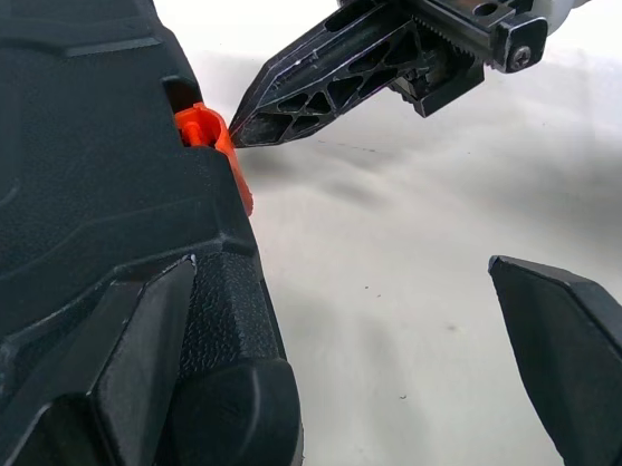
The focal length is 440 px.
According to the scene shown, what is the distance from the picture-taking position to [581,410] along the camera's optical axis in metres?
0.071

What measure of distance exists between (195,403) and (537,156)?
0.700 ft

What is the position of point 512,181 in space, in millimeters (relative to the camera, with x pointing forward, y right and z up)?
(214, 98, 25)

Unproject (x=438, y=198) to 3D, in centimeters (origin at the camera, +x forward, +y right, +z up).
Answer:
(20.1, 5.8, 1.5)

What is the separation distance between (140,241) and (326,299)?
7.8cm

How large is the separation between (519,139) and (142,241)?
20.7 cm

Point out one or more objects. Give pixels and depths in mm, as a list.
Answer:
- case [53,180]: 113 mm

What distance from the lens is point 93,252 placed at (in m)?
0.101

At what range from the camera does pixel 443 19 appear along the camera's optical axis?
131mm

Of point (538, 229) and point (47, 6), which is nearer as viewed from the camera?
point (47, 6)

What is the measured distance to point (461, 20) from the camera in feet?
0.410

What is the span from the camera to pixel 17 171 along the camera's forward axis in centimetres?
11.4

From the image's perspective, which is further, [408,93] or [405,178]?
[405,178]

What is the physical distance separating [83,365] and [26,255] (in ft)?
0.169

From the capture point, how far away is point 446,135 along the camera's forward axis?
0.230 metres

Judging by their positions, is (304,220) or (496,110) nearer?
(304,220)

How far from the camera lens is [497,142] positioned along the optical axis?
9.11 inches

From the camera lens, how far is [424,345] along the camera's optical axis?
0.156 meters
